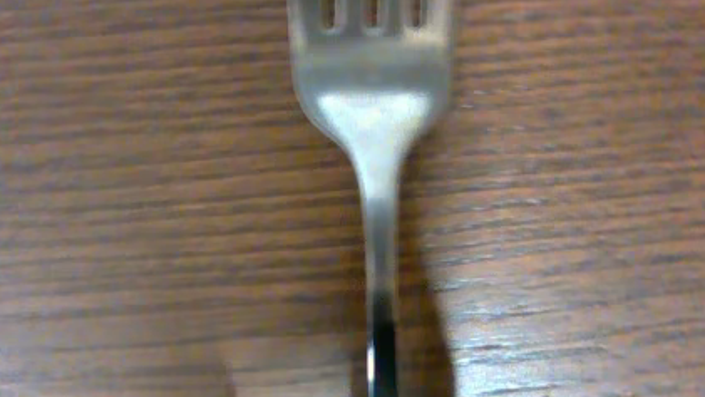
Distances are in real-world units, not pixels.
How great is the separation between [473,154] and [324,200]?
1.00 inches

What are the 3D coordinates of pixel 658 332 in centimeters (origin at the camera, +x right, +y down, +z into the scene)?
(5.5, 2.4, 9.7)

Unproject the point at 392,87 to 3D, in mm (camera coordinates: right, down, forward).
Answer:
(6, -17, 86)

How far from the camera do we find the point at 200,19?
8.4cm

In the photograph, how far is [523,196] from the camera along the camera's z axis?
92mm

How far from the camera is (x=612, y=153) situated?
0.299ft

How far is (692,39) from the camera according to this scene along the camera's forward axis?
3.49 inches

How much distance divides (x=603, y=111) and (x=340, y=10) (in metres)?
0.045

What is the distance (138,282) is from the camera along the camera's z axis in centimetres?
9.0

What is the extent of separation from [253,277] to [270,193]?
1.5cm

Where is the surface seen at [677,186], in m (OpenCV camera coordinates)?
(0.055, -0.002, 0.093)

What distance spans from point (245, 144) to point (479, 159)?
1.50 inches

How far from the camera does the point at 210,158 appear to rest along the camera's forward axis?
8.7 cm

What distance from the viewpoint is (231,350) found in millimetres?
93

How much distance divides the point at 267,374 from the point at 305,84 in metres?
0.050

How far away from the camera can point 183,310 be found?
9.2 centimetres

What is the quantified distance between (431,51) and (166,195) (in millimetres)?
48

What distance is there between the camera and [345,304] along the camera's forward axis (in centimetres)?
9.3
